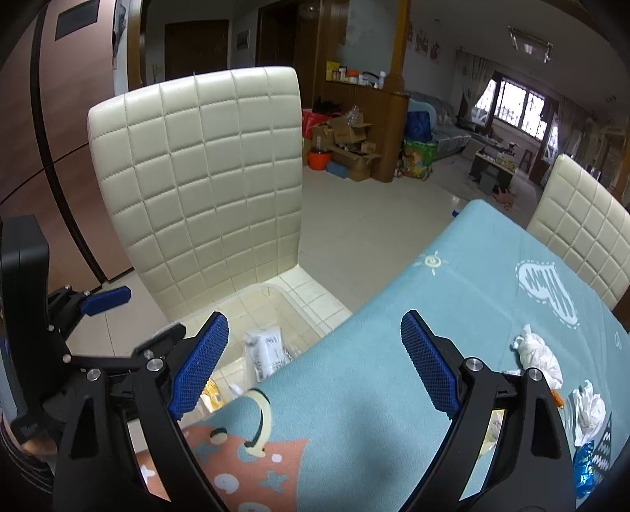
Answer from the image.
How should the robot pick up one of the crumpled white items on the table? Pinch it gently and lift
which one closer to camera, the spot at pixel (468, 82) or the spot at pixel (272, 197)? The spot at pixel (272, 197) is in front.
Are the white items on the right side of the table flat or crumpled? They are crumpled.
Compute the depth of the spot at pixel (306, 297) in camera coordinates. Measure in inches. Somewhere near 24.0 inches.
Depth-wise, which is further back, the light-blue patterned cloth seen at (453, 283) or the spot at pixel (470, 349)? Looks like the light-blue patterned cloth seen at (453, 283).
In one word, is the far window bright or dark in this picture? Bright
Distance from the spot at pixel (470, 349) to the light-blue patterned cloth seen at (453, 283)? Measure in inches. Approximately 3.4 inches.
